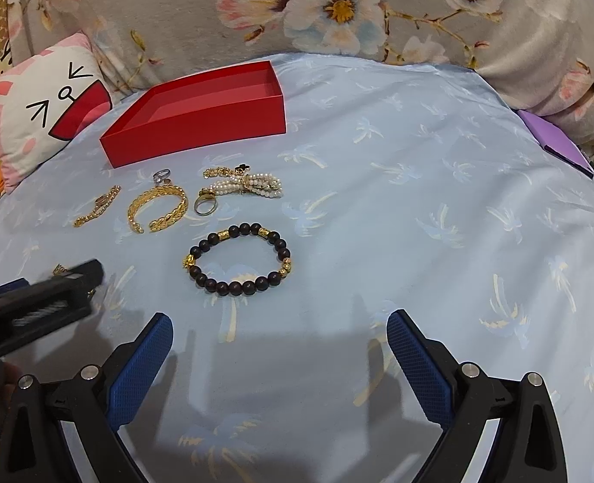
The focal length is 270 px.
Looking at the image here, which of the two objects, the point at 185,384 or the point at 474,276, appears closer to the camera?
the point at 185,384

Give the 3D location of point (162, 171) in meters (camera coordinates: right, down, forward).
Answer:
(-0.148, -0.078, 0.262)

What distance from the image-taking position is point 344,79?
0.408 meters

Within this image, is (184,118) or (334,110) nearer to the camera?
(184,118)

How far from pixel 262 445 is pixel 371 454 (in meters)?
0.050

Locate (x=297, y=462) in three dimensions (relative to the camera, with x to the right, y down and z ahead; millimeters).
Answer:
(2, 99, 90)

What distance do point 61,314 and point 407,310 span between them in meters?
0.177

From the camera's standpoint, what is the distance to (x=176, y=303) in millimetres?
151

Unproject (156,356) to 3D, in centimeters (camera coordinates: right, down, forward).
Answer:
(-5.6, 4.6, 8.9)

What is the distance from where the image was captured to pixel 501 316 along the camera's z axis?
0.422 feet

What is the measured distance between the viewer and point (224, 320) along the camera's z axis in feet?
0.468

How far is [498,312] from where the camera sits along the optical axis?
0.131 metres

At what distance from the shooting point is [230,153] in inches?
10.89

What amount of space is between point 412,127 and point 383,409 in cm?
32.6

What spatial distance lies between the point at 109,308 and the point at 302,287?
0.439 ft

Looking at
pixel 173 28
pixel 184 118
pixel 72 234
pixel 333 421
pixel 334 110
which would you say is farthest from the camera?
pixel 173 28

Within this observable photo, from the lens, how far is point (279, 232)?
0.189 meters

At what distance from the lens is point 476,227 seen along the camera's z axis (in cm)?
18.1

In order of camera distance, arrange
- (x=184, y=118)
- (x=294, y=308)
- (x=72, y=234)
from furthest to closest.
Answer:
(x=184, y=118) → (x=72, y=234) → (x=294, y=308)

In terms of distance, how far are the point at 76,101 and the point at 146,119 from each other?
25.6 cm

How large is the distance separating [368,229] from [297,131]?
176 millimetres

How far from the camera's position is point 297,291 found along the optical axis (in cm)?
15.4

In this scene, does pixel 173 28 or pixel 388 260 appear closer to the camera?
pixel 388 260
